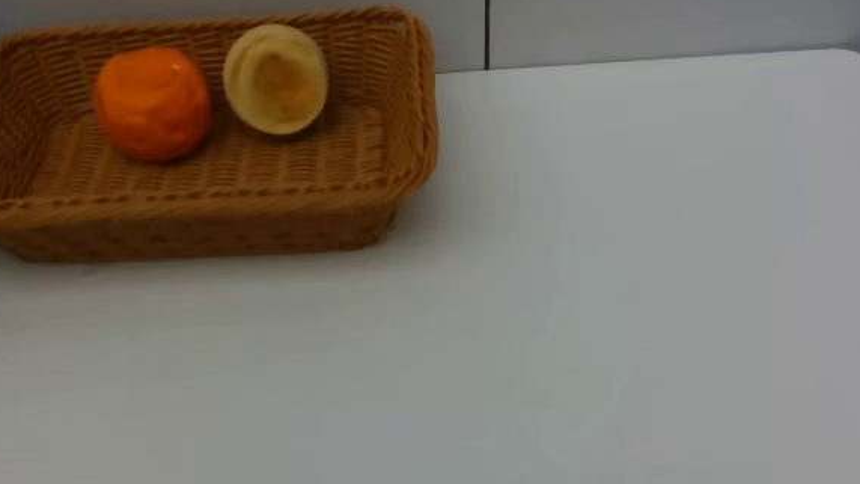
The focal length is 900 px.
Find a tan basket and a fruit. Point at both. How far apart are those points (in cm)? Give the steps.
Tan basket: at (20, 169), depth ≈ 58.0 cm
Fruit: at (154, 112), depth ≈ 54.7 cm
Difference across the image ≈ 9.7 cm
Depth difference = 58.0 - 54.7 = 3.3 cm
Total distance = √(difference across the image² + depth difference²) = √(9.7² + 3.3²) = 10.2 cm
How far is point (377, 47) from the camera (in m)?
0.602
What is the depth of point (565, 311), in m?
0.492
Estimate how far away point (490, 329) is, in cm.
48.7
